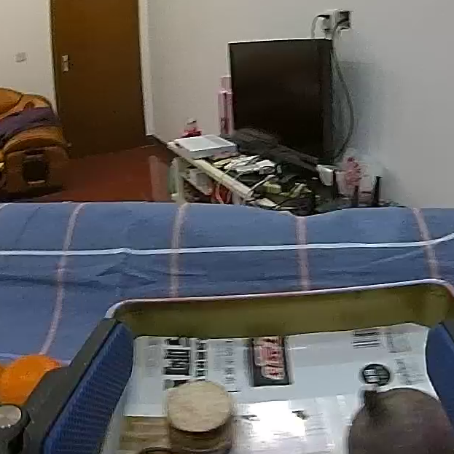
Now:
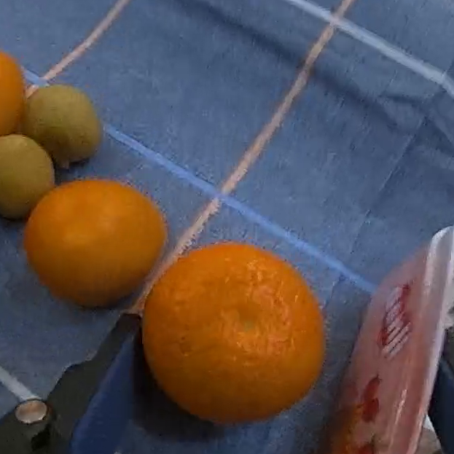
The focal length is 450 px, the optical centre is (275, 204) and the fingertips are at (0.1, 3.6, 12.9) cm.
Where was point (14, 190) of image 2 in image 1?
out of view
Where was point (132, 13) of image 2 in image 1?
out of view
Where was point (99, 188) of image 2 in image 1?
out of view
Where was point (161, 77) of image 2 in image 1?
[0, 321]
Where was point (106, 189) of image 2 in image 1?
out of view
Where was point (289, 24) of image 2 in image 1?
[45, 266]
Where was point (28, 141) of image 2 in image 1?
out of view
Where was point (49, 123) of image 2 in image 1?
out of view
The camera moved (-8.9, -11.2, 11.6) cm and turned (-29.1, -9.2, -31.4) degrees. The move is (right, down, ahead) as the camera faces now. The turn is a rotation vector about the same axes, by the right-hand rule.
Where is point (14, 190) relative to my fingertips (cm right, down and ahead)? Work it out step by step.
In image 1: out of view, so can't triangulate
Estimated depth ≈ 11.7 cm
Right of the camera ≈ -7.7 cm
Down from the camera ≈ -0.4 cm
From the fingertips = (right, down, depth) - fingertips = (-7.7, -0.4, 11.7) - (0.1, 3.6, 12.9) = (-7.8, -4.0, -1.2) cm
Between the fingers? no
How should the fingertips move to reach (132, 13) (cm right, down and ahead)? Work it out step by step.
In image 1: out of view, so can't triangulate
Estimated depth ≈ 18.0 cm
Right of the camera ≈ -6.4 cm
Down from the camera ≈ -8.5 cm
From the fingertips = (right, down, depth) - fingertips = (-6.4, -8.5, 18.0) - (0.1, 3.6, 12.9) = (-6.5, -12.1, 5.1) cm
Between the fingers? no
